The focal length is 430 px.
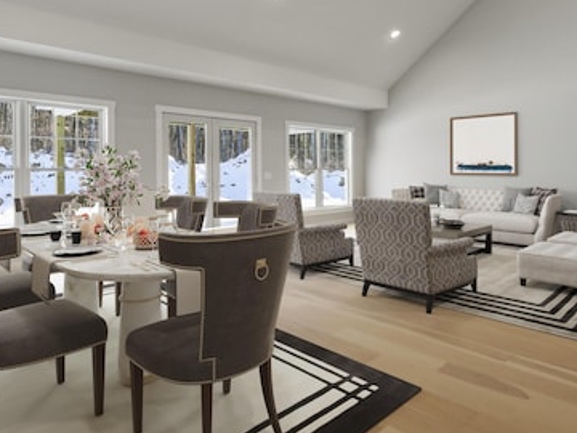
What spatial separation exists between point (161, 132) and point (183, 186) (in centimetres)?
91

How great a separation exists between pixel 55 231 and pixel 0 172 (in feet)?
9.87

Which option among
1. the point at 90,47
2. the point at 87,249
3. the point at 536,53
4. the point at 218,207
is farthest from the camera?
the point at 536,53

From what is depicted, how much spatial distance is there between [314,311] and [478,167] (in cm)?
523

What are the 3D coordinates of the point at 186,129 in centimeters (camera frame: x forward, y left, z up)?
(656, 152, 135)

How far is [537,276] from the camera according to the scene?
4.13 m

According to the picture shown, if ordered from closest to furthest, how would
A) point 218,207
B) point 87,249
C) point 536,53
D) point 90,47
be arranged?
point 87,249, point 218,207, point 90,47, point 536,53

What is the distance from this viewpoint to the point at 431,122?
8.14 meters

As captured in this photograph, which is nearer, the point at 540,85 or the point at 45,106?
the point at 45,106

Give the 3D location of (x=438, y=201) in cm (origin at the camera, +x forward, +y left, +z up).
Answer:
(766, -271, 30)

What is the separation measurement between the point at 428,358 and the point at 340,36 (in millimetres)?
5491

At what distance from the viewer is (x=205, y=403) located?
1.77 meters

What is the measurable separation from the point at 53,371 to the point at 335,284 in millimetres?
2583

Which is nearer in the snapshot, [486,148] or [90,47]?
[90,47]

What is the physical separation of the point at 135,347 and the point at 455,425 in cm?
151

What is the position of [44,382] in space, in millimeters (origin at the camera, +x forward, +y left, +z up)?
(2626, 1366, -916)

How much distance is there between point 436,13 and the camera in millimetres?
7156

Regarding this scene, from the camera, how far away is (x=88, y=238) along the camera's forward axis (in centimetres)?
254

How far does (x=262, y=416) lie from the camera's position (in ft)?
7.31

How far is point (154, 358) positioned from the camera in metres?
1.83

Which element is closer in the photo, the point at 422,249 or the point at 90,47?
the point at 422,249

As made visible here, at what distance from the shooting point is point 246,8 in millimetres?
5469

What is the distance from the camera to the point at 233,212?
3.32 metres
